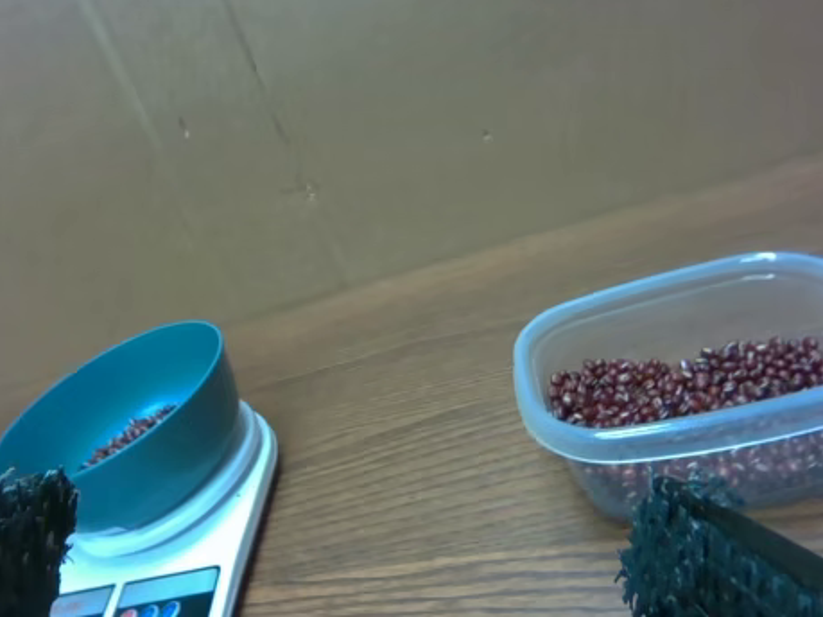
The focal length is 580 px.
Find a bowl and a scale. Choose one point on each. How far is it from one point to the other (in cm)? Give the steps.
Bowl: at (791, 445), depth ≈ 23.6 cm
Scale: at (162, 569), depth ≈ 34.4 cm
Offset in the image plane ≈ 31.2 cm
Depth offset = 34.4 - 23.6 = 10.8 cm
Distance = √(offset in the image plane² + depth offset²) = √(31.2² + 10.8²) = 33.0 cm
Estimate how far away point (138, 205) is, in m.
0.657
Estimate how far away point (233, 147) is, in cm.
61.2
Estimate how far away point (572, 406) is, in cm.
31.1
